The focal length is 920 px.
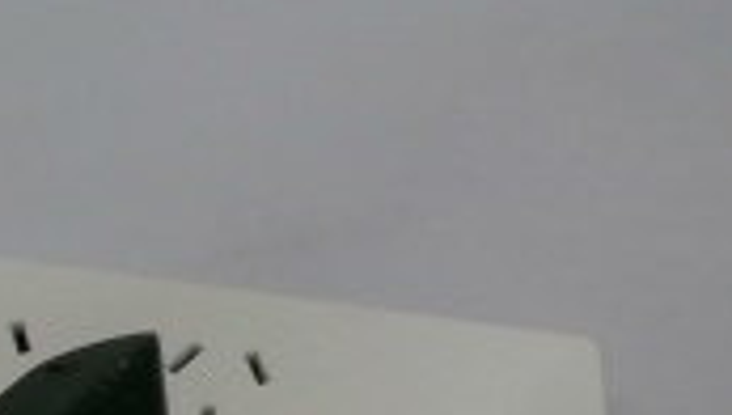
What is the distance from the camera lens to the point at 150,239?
0.766ft

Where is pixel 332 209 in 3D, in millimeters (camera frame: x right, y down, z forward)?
(-8, 1, 248)

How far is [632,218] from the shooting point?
10.16 inches

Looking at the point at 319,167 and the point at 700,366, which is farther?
the point at 319,167

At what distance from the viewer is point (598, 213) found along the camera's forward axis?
0.26m

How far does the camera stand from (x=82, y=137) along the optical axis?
26.0cm

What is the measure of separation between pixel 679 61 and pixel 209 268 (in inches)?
7.42

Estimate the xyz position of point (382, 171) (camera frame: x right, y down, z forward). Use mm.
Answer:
(5, -10, 262)

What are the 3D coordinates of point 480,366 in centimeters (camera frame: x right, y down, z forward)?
(2.3, 3.2, 18.3)

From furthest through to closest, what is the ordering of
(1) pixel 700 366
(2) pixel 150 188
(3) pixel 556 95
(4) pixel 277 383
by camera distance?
(3) pixel 556 95 > (2) pixel 150 188 > (1) pixel 700 366 > (4) pixel 277 383

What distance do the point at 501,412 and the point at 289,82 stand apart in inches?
5.75

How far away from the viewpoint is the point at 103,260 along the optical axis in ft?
0.74

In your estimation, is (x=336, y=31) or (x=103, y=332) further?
(x=336, y=31)

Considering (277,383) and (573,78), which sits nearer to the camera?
(277,383)

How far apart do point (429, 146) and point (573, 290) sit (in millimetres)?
65

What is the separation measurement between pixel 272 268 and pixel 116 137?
64 millimetres

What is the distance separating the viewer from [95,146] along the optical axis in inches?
10.14

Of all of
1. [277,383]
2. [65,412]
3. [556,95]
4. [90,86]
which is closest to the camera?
[65,412]

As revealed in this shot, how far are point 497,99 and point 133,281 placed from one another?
5.69 inches

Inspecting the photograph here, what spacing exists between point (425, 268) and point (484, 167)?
0.153ft

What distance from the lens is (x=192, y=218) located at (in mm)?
241

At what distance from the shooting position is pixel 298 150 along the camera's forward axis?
26.5 centimetres

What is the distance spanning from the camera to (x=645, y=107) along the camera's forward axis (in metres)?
0.30
